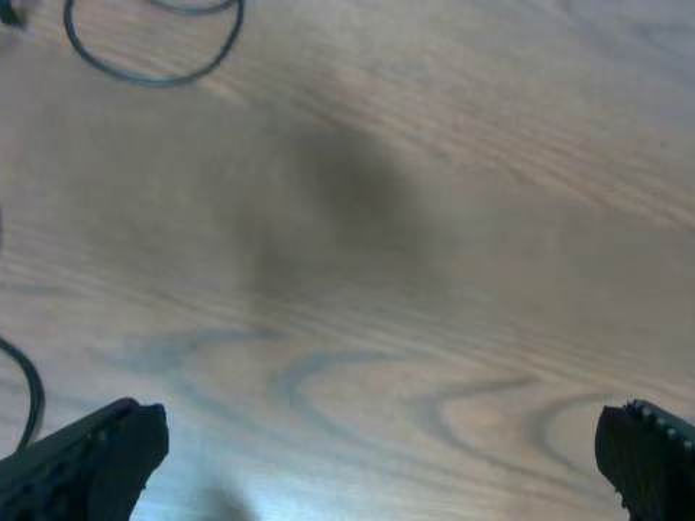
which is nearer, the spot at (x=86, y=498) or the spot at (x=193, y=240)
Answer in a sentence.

The closer one is the spot at (x=86, y=498).

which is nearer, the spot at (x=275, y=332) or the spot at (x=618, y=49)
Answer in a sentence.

The closer one is the spot at (x=275, y=332).

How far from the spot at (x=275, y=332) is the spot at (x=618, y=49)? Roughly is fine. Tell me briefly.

Roughly 19 inches in a straight line.

